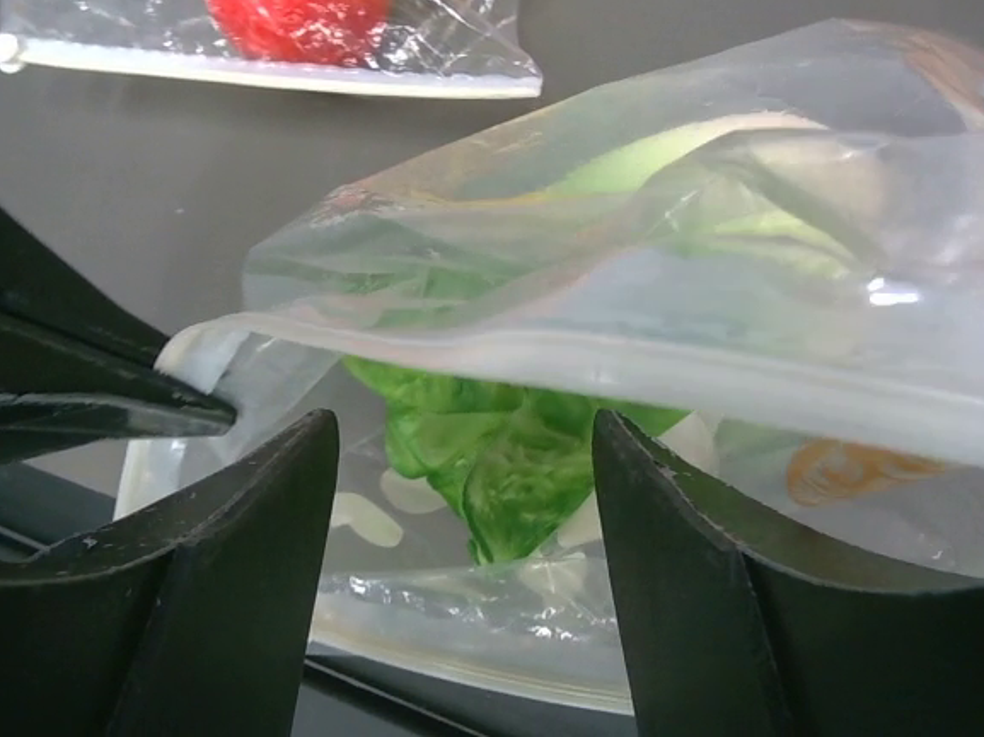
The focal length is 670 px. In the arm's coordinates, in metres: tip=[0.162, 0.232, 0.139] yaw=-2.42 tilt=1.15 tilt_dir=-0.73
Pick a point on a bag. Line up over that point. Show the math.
Bag: pixel (319, 4)
Where the gripper would land: (507, 444)
Error right in the image ≈ -0.079 m
Error up in the image ≈ 0.178 m
Image right, in the arm's axes = (cos(yaw), sin(yaw)) = (cos(-2.42), sin(-2.42)) = (-0.751, -0.661)
Image up, in the arm's axes = (-sin(yaw), cos(yaw)) = (0.661, -0.751)
Move = error right × image right + error up × image up = -0.079 × (-0.751, -0.661) + 0.178 × (0.661, -0.751) = (0.177, -0.081) m
Target = tip + move = (0.162, 0.232) + (0.177, -0.081) = (0.339, 0.151) m
Length of the move = √(0.177² + (-0.081)²) = 0.195 m
Already lined up (within 0.02 m)? 0.195 ≥ 0.02, so no
